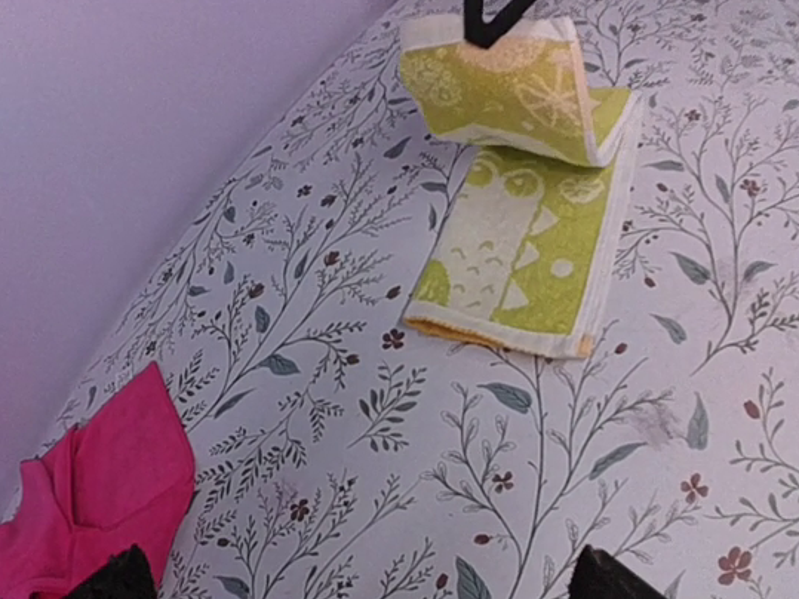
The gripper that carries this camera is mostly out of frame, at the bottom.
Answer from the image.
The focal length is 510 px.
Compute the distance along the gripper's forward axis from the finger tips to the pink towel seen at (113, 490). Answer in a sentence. Ignoring sideways offset, the pink towel seen at (113, 490) is ahead of the fingertips along the tool axis by 22.2 centimetres.
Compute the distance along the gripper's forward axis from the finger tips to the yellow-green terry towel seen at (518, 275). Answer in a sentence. Ignoring sideways offset, the yellow-green terry towel seen at (518, 275) is ahead of the fingertips along the tool axis by 23.6 centimetres.
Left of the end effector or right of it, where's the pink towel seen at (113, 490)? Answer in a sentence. The lateral correction needed for the pink towel seen at (113, 490) is to the left.
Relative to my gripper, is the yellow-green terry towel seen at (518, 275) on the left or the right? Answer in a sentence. From the hand's current position, the yellow-green terry towel seen at (518, 275) is to the right.
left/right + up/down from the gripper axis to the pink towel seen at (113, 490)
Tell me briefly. Move 21.2 centimetres left and 20.1 centimetres down.
